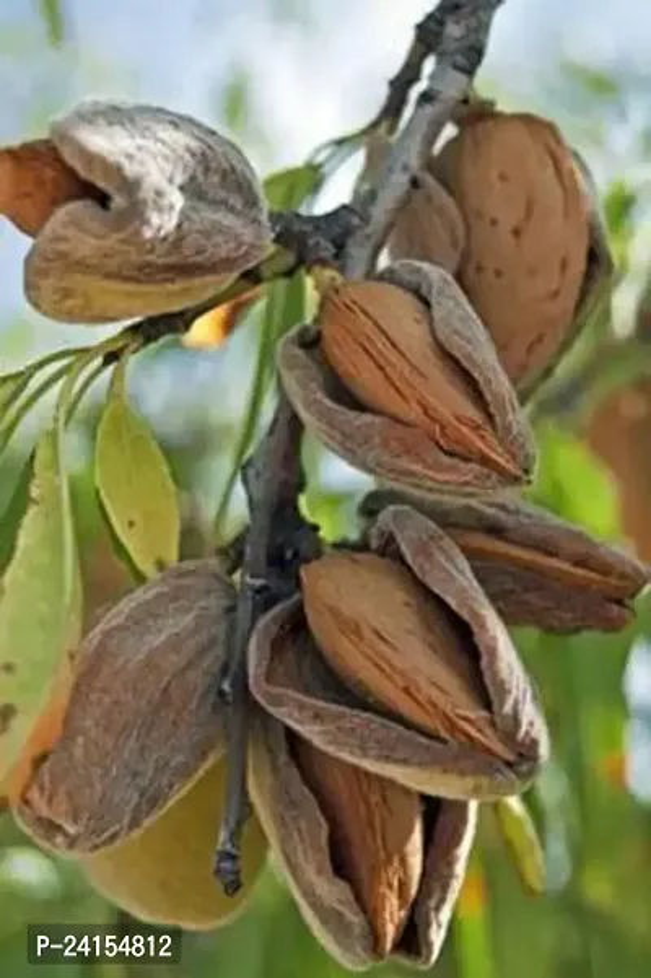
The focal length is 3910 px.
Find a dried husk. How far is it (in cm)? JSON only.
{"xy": [376, 728], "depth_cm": 46.4}
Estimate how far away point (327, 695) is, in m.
0.475
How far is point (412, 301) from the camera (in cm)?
49.3
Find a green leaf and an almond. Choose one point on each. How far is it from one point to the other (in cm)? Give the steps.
Green leaf: at (261, 383), depth ≈ 55.7 cm
Almond: at (519, 236), depth ≈ 54.9 cm
Offset across the image ≈ 4.2 cm
Depth offset = 55.7 - 54.9 = 0.8 cm
Total distance = sqrt(offset across the image^2 + depth offset^2) = sqrt(4.2^2 + 0.8^2) = 4.3 cm
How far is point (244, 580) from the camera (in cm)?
48.5
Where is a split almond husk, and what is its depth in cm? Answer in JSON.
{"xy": [402, 669], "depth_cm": 47.0}
